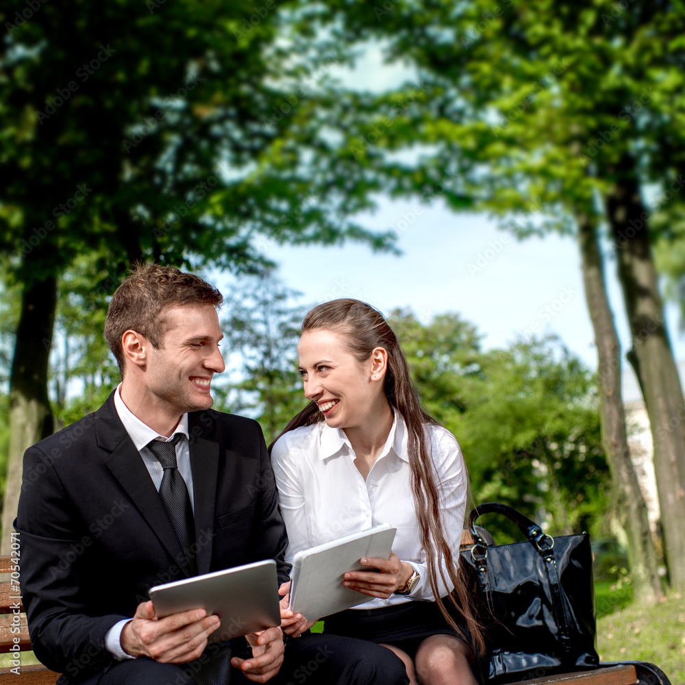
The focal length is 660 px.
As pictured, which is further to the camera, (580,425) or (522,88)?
(580,425)

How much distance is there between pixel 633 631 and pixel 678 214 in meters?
4.98

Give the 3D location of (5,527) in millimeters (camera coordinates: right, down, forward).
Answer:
(-2763, 1521, 5445)

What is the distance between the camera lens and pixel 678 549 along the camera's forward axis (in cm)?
714

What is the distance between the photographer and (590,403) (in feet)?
48.5

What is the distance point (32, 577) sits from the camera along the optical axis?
204 cm

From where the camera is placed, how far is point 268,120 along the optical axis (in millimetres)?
7371

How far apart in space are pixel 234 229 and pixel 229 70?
8.28ft

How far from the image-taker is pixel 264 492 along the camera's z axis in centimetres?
251

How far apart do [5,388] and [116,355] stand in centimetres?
1227

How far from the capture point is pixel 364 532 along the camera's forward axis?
2031mm

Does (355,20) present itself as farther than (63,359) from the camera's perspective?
No

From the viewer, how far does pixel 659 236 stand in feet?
26.9

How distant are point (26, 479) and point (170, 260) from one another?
2.36 meters

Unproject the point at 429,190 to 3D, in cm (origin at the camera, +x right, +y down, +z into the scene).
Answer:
(111, -195, 851)

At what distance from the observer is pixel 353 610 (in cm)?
256

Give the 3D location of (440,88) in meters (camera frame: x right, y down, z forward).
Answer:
(1.32, -3.43, 8.94)

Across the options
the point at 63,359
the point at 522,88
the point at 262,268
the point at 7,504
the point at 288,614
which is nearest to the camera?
the point at 288,614

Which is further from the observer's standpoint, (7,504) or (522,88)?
(522,88)

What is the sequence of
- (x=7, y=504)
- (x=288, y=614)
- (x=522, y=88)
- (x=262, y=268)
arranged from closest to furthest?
(x=288, y=614) → (x=7, y=504) → (x=262, y=268) → (x=522, y=88)

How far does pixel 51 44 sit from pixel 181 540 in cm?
588

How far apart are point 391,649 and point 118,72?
6.04 m

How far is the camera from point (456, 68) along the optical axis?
9008mm
